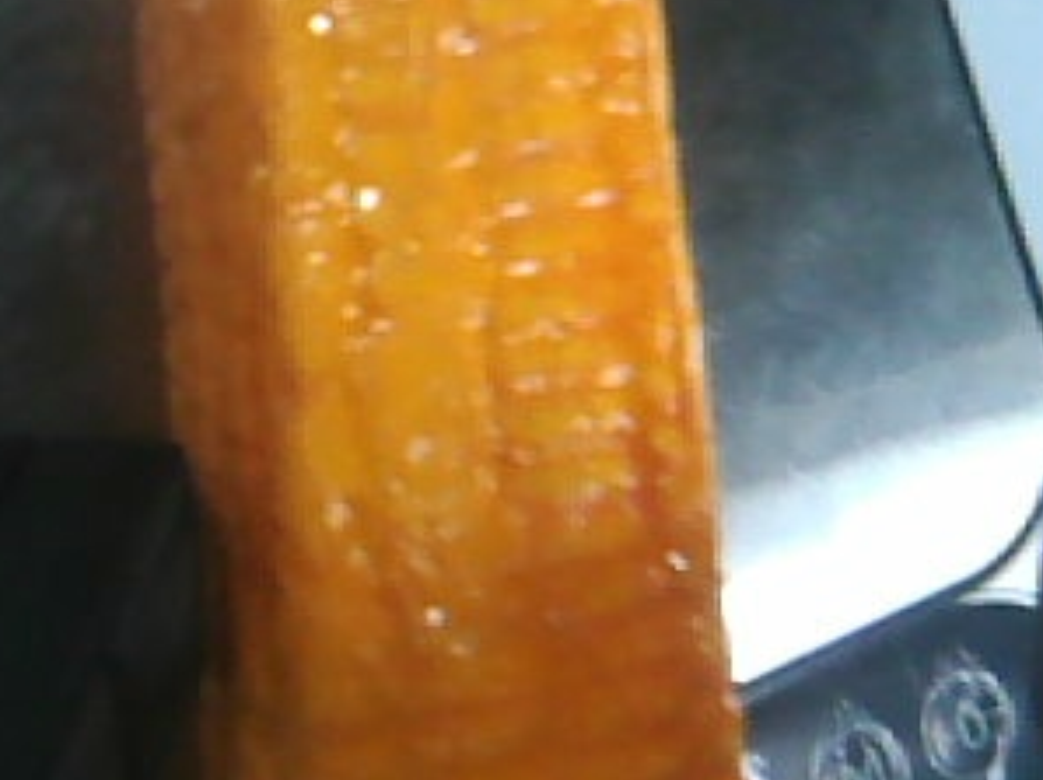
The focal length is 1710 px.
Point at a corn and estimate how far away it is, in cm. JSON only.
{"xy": [432, 330], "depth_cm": 11.8}
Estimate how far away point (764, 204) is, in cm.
17.6
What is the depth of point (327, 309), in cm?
11.7
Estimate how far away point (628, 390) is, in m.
0.123
